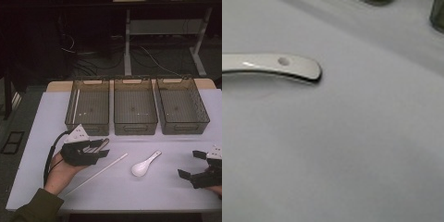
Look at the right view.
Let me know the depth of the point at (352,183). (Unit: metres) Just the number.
0.152
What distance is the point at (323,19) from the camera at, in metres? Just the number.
0.225
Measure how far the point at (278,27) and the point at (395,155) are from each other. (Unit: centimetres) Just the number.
11.2
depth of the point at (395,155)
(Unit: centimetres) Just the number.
16.1
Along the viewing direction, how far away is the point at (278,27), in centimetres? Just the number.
22.2
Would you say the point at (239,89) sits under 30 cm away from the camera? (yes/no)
Yes
